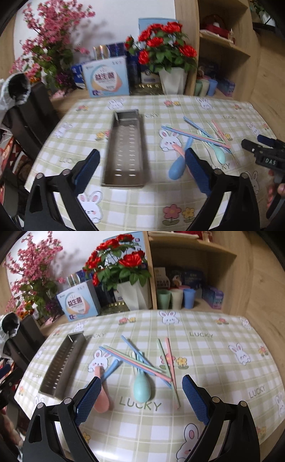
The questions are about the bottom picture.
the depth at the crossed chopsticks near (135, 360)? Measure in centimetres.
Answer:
Roughly 28.9 centimetres.
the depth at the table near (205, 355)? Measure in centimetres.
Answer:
Roughly 28.4 centimetres.
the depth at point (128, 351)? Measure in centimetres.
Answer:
Roughly 33.9 centimetres.
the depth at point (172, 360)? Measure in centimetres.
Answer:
Roughly 28.8 centimetres.
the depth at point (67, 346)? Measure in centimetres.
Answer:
Roughly 39.7 centimetres.
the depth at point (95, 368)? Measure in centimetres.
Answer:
Roughly 29.2 centimetres.
